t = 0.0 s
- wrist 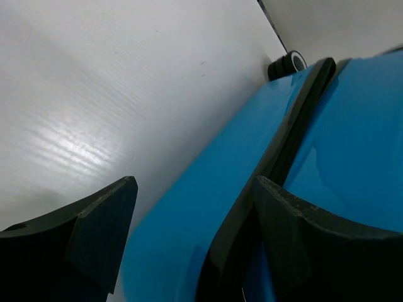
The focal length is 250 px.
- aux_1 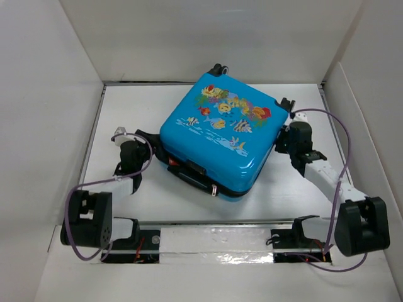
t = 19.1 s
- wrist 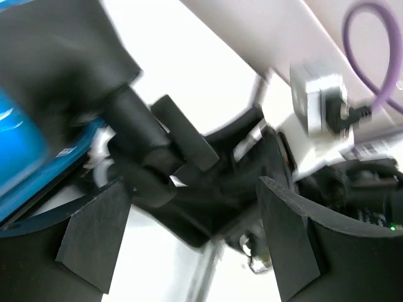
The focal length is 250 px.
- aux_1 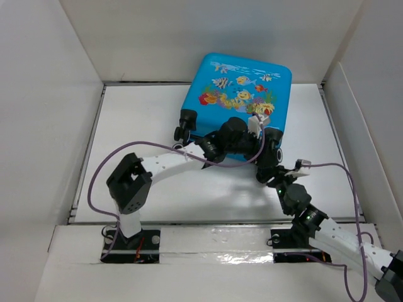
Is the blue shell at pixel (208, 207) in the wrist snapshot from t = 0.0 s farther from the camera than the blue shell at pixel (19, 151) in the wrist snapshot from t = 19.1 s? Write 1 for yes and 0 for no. 1
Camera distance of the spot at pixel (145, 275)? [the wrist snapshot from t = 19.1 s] 31.0 centimeters
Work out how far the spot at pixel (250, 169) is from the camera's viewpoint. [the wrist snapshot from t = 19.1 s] 17.9 centimeters
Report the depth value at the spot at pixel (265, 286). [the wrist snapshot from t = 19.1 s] 41.7 centimeters
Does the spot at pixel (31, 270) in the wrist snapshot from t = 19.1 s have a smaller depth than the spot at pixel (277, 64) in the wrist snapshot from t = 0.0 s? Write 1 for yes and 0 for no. 1
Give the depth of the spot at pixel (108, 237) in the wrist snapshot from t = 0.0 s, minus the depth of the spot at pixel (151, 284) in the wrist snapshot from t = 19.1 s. -20.3 centimeters
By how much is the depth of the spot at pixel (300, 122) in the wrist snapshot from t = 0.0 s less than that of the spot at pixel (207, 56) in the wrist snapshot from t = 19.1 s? 25.8 centimeters
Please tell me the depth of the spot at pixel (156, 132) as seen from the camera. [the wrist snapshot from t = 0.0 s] 24.1 centimeters
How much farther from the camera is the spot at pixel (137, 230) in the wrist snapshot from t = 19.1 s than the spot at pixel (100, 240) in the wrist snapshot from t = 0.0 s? 21.6 centimeters
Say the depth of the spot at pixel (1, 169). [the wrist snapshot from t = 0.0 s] 14.8 centimeters
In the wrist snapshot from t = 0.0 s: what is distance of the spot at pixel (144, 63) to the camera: 23.9 centimeters
